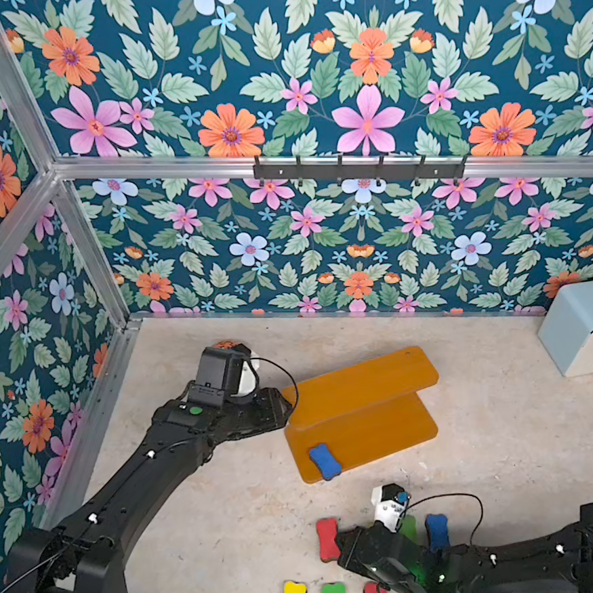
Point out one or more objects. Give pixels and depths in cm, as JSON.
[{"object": "black hook rail", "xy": [299, 171], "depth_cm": 93.6}]
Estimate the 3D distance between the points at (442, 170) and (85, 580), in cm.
87.1
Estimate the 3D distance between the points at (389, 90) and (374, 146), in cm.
10.6
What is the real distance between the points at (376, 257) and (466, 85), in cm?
39.9
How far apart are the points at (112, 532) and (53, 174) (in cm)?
77.6
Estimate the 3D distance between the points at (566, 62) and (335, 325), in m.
0.683
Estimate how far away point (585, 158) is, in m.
0.958
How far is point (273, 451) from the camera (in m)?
0.993
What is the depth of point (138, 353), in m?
1.173
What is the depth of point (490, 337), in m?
1.194
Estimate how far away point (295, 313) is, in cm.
125.4
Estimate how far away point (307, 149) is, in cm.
94.5
